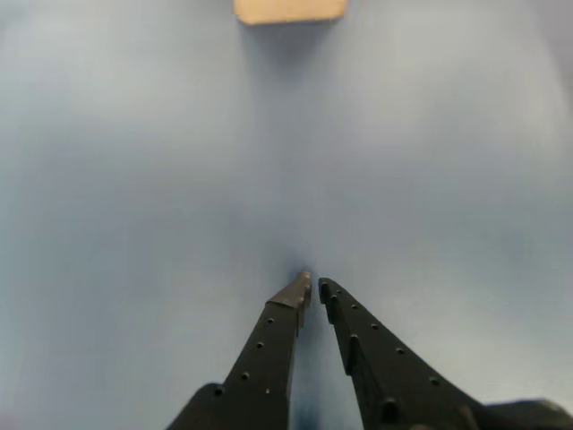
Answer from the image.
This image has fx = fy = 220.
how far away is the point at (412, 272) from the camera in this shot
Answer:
Somewhere near 13 cm.
